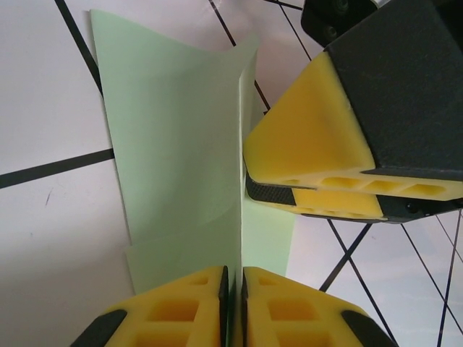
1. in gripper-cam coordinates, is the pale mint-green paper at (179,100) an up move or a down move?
up
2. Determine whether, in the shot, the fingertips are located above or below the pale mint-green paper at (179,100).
below
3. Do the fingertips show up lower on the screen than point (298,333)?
no
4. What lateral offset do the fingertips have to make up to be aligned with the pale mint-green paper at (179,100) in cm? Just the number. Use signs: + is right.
-2.6
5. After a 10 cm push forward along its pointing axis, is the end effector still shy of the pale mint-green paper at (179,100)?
no
